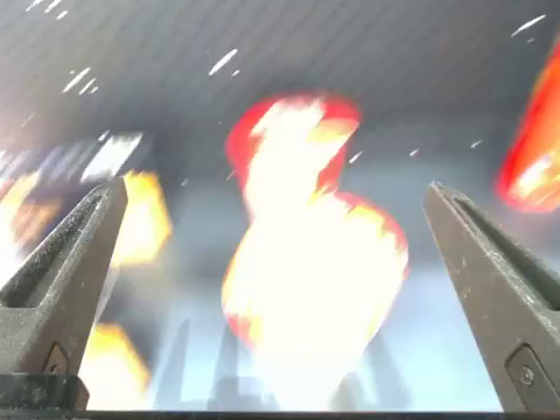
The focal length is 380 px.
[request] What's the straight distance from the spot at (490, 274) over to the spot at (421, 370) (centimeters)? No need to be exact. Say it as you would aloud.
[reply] Twenty-one centimetres
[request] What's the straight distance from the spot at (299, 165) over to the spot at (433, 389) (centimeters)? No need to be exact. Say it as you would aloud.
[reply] Seventeen centimetres
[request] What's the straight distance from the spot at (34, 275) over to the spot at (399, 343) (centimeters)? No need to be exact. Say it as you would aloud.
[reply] Twenty-six centimetres
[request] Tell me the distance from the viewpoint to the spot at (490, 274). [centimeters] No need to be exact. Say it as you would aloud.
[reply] Eight centimetres
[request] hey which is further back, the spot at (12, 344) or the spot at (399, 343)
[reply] The spot at (399, 343)
